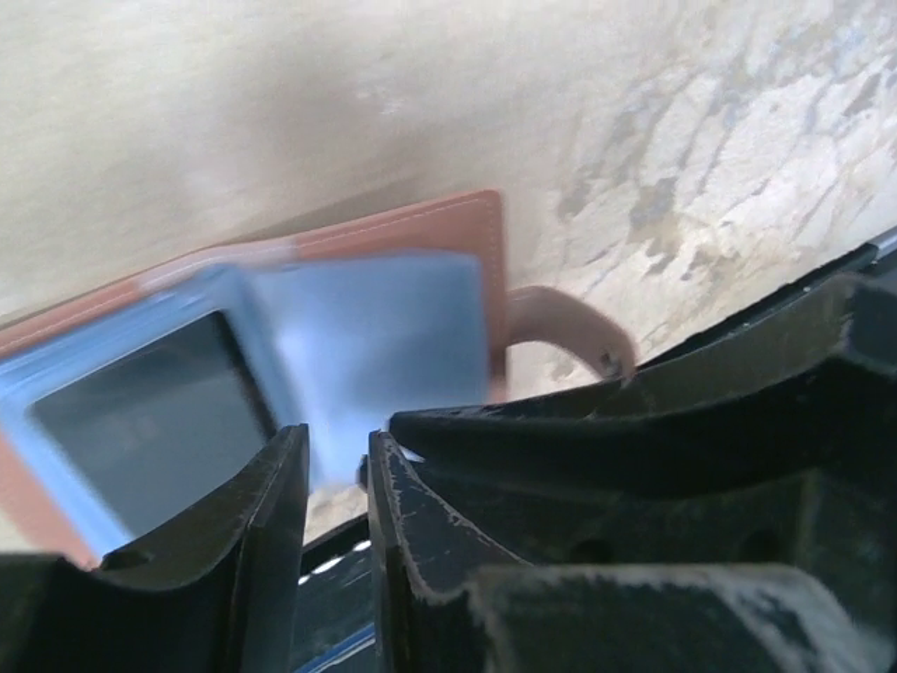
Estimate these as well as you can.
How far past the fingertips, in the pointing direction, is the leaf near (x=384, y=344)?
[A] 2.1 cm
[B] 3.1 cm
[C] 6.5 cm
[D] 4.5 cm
[D]
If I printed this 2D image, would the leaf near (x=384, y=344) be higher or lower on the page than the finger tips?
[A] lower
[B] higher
[B]
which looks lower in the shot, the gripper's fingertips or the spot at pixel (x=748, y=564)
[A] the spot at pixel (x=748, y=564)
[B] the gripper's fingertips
[A]
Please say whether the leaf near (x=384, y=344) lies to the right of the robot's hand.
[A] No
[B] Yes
[B]
